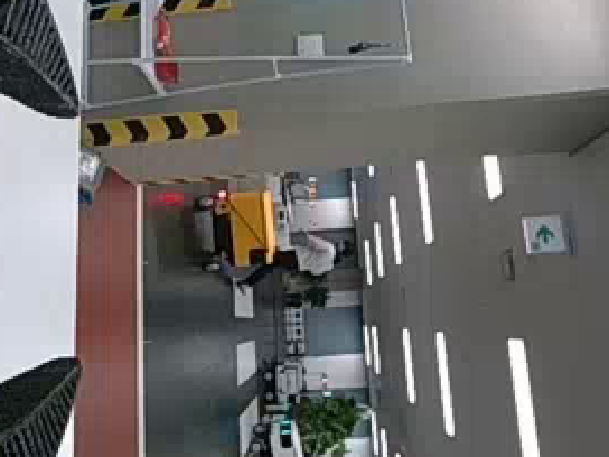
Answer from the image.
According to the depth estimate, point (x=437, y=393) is 6.80 meters from the camera.
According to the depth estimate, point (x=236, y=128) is 2.27 meters from the camera.
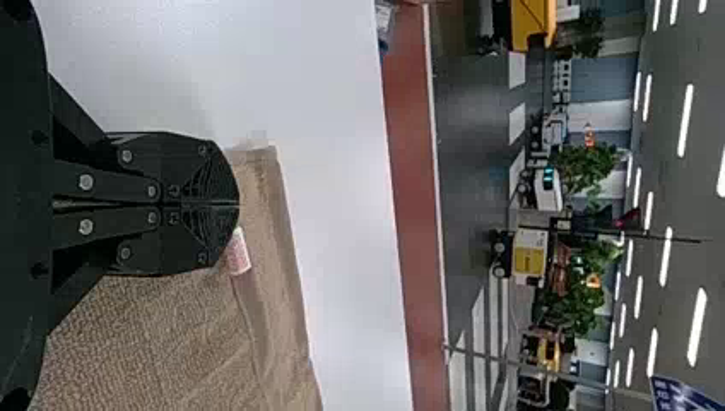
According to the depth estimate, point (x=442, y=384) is 3.45 meters from the camera.
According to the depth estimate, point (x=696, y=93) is 5.98 meters from the camera.
